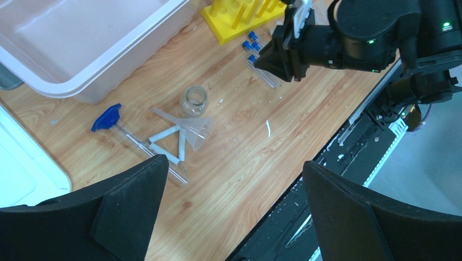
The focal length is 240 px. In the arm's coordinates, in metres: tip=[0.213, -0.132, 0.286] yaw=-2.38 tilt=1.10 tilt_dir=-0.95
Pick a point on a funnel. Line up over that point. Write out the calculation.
Funnel: pixel (194, 127)
Spot straight below the gripper: (194, 173)
Error right in the image ≈ -0.007 m
Error up in the image ≈ 0.074 m
Image right, in the arm's axes = (cos(yaw), sin(yaw)) = (cos(-2.38), sin(-2.38)) = (-0.724, -0.690)
Image up, in the arm's axes = (-sin(yaw), cos(yaw)) = (0.690, -0.724)
Move = error right × image right + error up × image up = -0.007 × (-0.724, -0.690) + 0.074 × (0.690, -0.724) = (0.056, -0.049) m
New position = tip + move = (0.213, -0.132) + (0.056, -0.049) = (0.269, -0.181) m
Distance to move = √(0.056² + (-0.049)²) = 0.074 m
Lined up before moving (within 0.02 m)? 0.074 ≥ 0.02, so no
